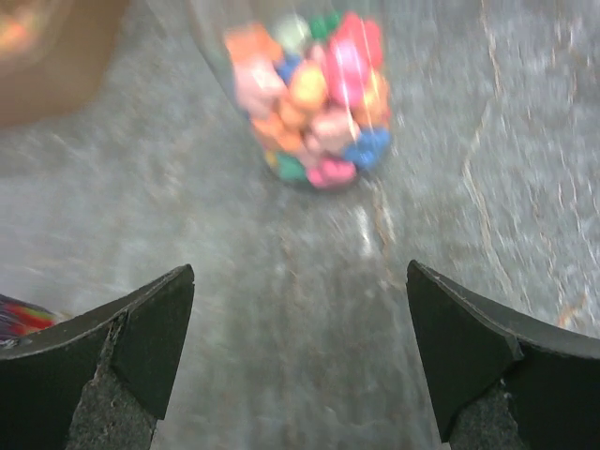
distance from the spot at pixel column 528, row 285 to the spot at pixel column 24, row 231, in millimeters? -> 306 millimeters
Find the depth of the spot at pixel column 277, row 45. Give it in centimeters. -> 15.1 centimeters
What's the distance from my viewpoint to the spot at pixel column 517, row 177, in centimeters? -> 17.5 centimeters
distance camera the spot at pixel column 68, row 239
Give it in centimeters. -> 23.7 centimeters
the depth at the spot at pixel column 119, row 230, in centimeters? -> 22.9 centimeters
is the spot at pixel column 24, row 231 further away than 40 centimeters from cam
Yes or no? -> no
